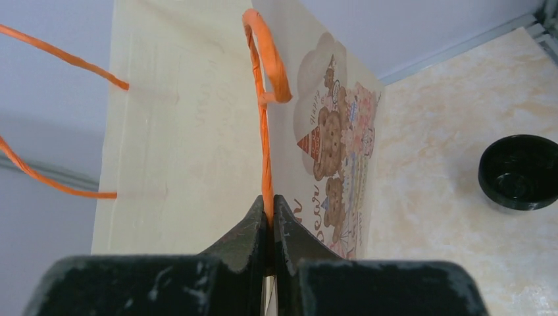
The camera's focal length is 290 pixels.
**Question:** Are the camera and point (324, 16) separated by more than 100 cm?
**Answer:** No

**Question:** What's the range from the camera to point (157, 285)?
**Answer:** 3.1 cm

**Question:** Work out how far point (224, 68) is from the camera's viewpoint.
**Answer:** 25.2 cm

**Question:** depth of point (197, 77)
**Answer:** 24.5 cm

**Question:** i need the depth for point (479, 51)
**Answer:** 55.0 cm

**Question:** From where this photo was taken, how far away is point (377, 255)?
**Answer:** 51.3 cm

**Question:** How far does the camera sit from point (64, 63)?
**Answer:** 51.6 cm

